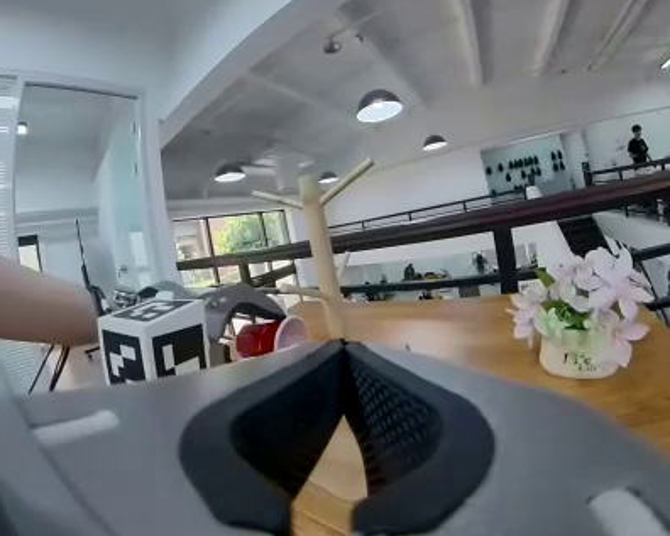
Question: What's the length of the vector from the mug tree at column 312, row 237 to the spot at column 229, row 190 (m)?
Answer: 5.51 m

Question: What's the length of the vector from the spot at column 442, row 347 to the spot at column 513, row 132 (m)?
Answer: 6.62 m

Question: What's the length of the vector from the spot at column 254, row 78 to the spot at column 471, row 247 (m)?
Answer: 5.91 m

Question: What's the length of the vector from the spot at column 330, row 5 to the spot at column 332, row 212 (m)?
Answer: 6.85 m

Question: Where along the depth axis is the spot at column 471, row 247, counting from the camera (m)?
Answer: 5.90 m

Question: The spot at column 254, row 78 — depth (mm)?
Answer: 2837 mm

